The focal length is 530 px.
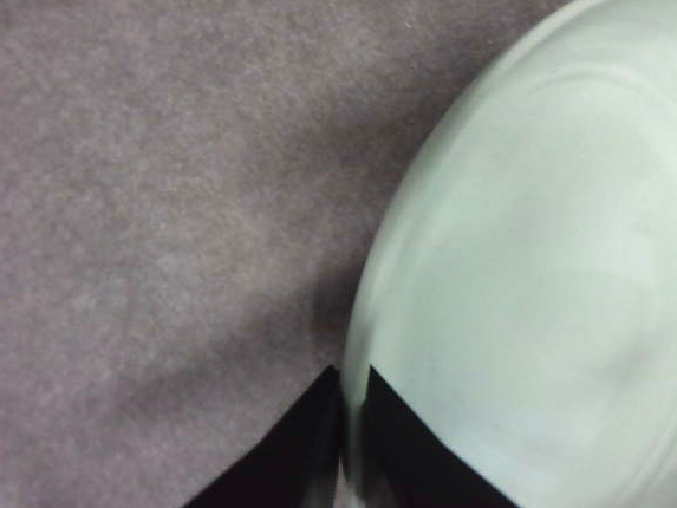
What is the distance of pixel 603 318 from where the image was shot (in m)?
0.166

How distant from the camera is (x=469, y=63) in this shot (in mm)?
169

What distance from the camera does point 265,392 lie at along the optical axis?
0.559ft

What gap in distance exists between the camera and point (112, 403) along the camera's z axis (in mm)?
159

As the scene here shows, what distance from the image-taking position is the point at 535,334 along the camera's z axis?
0.511 ft

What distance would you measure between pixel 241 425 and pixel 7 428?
0.213 ft

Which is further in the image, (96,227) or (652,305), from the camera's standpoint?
(652,305)

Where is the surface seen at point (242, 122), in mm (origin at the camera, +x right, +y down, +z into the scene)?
(-28, -38, 155)

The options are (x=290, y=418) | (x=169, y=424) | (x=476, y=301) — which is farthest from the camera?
(x=169, y=424)

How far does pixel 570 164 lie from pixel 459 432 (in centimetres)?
8.0

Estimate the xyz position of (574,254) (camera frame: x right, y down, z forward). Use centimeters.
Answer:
(6.9, 0.0, 15.6)

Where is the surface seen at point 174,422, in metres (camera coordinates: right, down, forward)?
(-0.050, 0.051, 0.164)

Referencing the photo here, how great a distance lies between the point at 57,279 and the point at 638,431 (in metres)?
0.190

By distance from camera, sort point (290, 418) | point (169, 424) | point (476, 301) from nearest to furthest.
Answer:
1. point (290, 418)
2. point (476, 301)
3. point (169, 424)

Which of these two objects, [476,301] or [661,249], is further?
[661,249]

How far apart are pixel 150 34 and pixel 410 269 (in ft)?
0.311

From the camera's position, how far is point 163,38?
148 mm

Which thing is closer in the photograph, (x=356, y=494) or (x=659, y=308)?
(x=356, y=494)

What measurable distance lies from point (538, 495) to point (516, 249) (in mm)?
79

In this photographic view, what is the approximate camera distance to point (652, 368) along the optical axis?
0.588 feet

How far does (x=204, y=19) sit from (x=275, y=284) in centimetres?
7.8

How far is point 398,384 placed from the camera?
0.134 m

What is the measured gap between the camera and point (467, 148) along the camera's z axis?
0.422 ft
